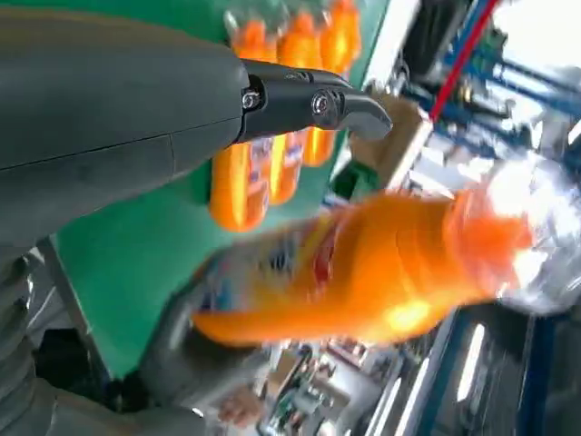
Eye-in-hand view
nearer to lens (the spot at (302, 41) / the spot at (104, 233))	the spot at (104, 233)
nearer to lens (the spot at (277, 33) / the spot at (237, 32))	the spot at (237, 32)
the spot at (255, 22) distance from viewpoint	42.5cm
